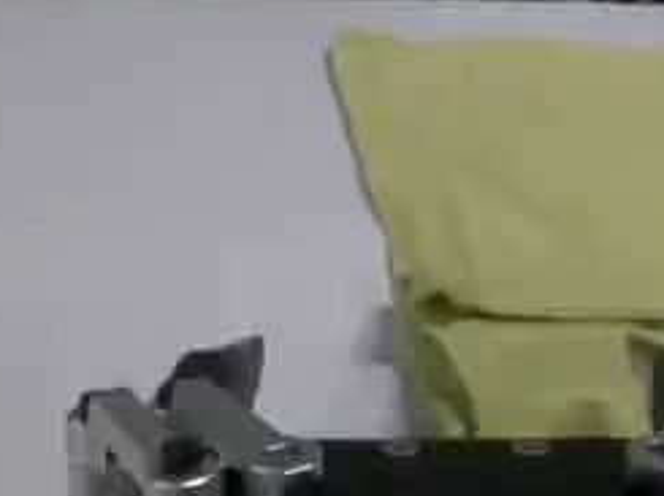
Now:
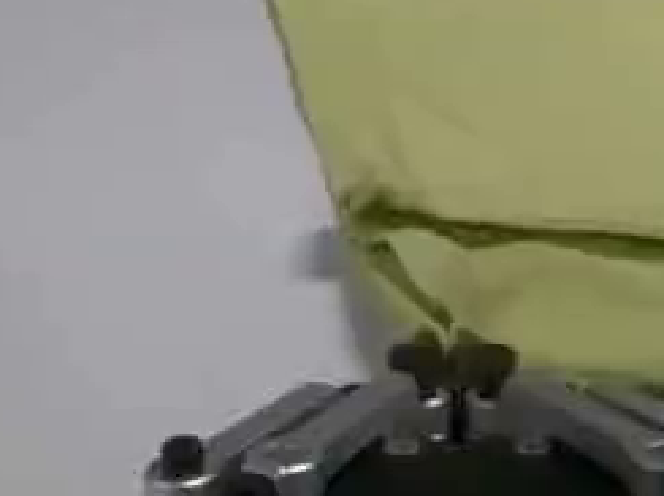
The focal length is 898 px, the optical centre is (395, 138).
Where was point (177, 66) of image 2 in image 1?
[249, 148]
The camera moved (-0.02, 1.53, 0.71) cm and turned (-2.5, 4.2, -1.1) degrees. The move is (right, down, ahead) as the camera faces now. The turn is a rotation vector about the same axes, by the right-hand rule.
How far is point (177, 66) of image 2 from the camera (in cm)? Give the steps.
Same point in image 1: (249, 148)
Lens distortion: small
Without the rotation = (249, 148) rotated by (2.5, -4.2, 1.1) degrees = (181, 105)
Disparity in y = 105 − 66 = 39 px
Pixels from centre = 105 − 138 = -33 px
Depth = (focal length × move down − pixels from centre × move ahead) / disparity = (898 × 1.53 − (-33) × 0.71) / 39 = (1373.94 − (-23.43)) / 39 = 1397.37 / 39 = 35.8 cm
